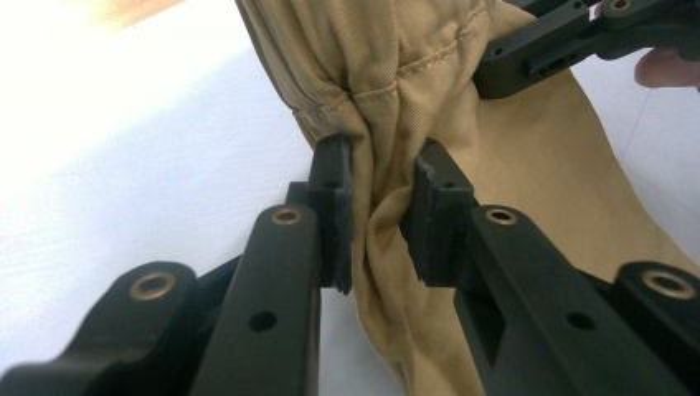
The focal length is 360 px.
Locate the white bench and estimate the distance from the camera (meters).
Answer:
(124, 188), 0.177 meters

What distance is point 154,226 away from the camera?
0.559 ft

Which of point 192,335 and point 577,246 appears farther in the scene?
point 577,246

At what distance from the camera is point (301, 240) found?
70 millimetres

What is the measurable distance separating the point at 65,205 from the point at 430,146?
171 millimetres

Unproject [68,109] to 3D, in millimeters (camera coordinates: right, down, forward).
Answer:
(-152, -48, 191)

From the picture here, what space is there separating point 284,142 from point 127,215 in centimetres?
8.7

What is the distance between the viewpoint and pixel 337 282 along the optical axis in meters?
0.091

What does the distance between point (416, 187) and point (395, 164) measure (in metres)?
0.011

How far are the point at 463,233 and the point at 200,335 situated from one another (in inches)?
2.29

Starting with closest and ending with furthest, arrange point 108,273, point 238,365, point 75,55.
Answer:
point 238,365 → point 108,273 → point 75,55

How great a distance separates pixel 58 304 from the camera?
0.148m

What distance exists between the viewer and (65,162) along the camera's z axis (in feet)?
0.582

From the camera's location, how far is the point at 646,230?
202 mm

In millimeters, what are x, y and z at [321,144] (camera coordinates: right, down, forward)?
(-8, -15, 100)

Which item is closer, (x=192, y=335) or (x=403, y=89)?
(x=192, y=335)

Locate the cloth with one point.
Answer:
[530, 188]

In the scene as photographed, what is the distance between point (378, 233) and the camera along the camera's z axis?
0.338ft

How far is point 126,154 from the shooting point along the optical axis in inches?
7.30
